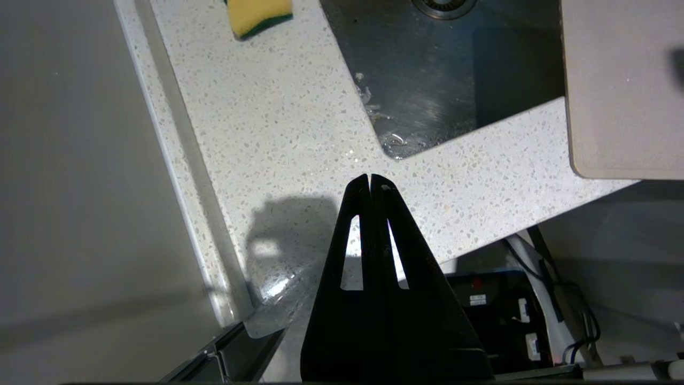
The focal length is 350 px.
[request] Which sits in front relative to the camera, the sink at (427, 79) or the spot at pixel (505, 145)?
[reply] the spot at pixel (505, 145)
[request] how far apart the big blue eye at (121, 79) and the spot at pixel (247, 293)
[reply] not found
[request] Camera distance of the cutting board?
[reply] approx. 32.4 centimetres
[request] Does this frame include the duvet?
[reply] no
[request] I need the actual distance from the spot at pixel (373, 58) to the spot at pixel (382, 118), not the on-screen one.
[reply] approx. 10.9 centimetres
